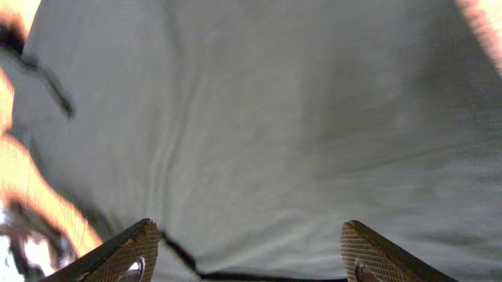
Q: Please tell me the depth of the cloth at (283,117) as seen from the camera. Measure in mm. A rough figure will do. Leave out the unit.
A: 217
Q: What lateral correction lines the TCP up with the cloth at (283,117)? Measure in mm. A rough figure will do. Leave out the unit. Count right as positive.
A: 29
